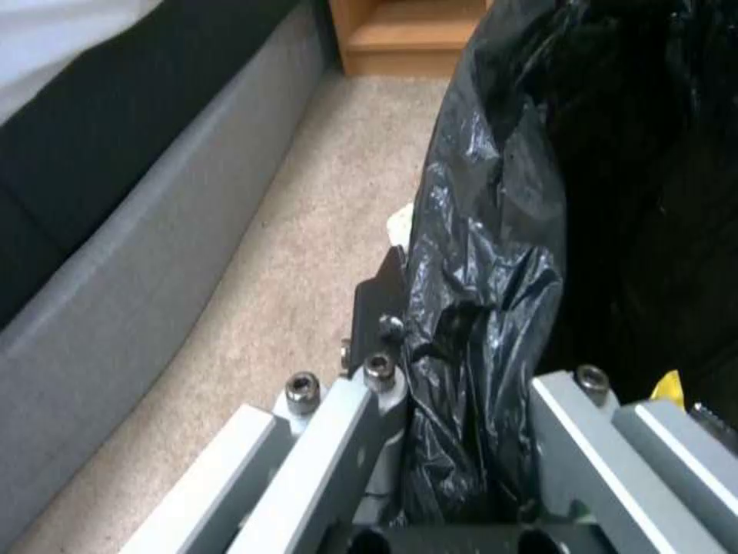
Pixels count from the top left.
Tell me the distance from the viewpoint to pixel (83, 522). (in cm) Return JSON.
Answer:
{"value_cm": 47.8}
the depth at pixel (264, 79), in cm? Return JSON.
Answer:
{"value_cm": 74.6}
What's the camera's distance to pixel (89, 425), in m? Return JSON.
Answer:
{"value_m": 0.520}
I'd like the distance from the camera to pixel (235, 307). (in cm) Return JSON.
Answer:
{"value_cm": 61.5}
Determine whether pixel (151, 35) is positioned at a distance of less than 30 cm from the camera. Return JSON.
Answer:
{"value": false}
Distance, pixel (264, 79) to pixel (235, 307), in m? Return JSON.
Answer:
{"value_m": 0.361}
